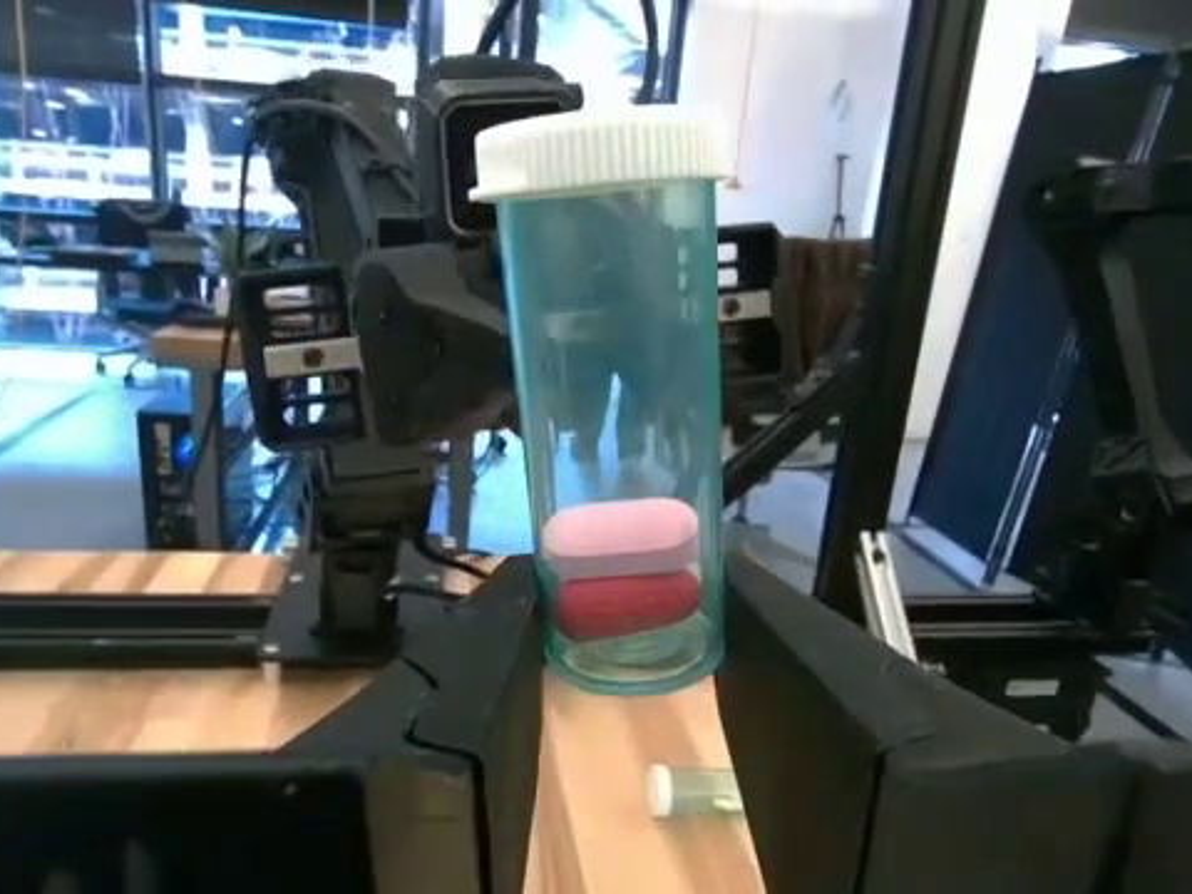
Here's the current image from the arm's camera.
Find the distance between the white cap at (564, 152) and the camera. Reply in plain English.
The distance between the lens and the white cap at (564, 152) is 0.085 m.
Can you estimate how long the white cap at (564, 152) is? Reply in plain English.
The true length of the white cap at (564, 152), not its pixel size, is 0.027 m.
